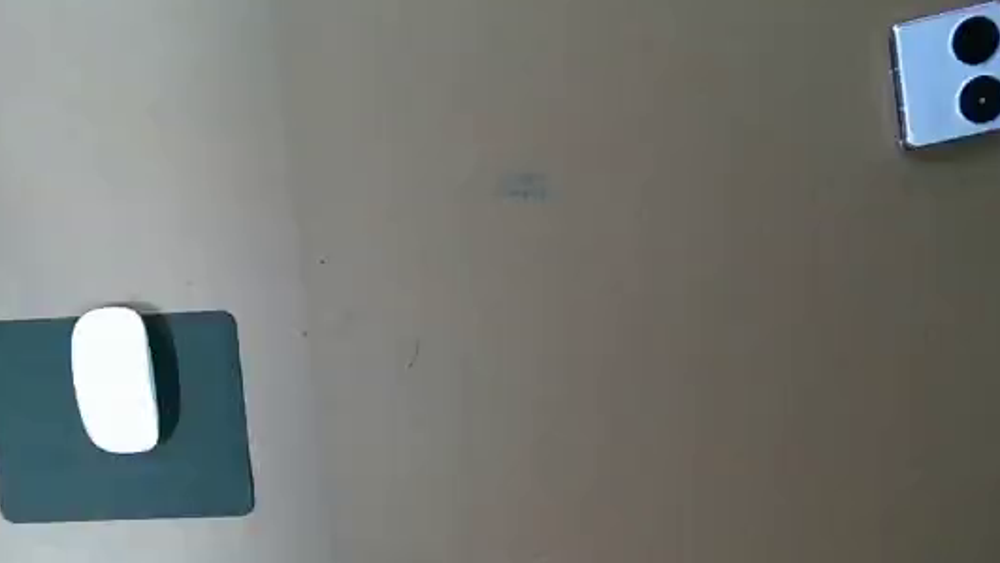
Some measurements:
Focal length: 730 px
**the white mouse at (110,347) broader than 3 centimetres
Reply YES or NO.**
YES

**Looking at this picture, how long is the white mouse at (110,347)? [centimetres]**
11.3

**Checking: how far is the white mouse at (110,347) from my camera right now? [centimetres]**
55.0

